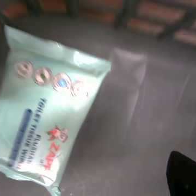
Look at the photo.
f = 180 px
Relative to the jaws, the side-to-side position of the pale green tissue packet at pixel (43, 103) is 0.028 m to the left.
The approach-axis offset between the TCP and the pale green tissue packet at pixel (43, 103) is 0.051 m.
